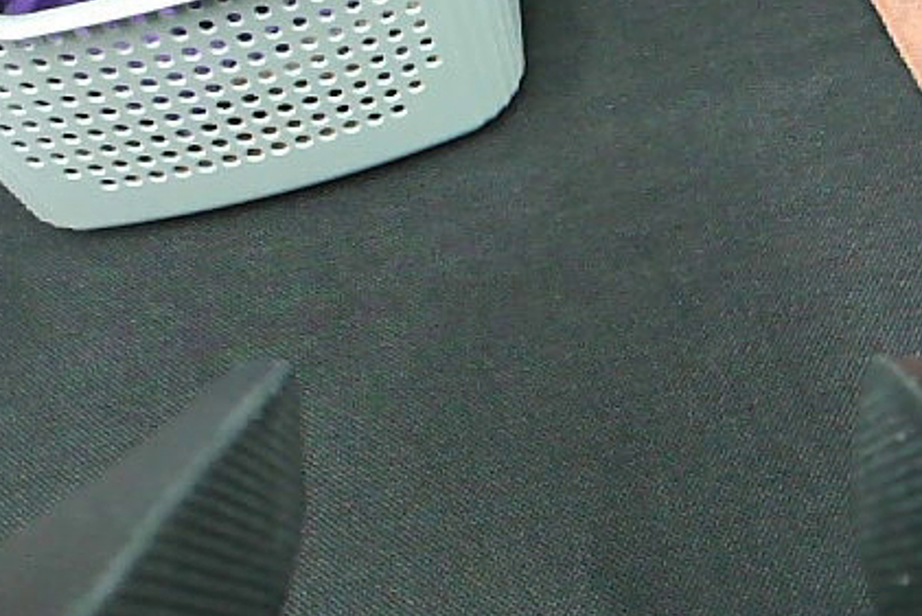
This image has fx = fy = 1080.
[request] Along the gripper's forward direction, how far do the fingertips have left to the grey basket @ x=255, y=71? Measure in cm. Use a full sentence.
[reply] Along the gripper's pointing direction, the grey basket @ x=255, y=71 lies ahead of the fingertips by 28.4 centimeters.
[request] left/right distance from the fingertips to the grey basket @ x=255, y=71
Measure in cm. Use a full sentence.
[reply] To line the gripper up with the grey basket @ x=255, y=71, it needs to move 11.4 centimeters to the left.
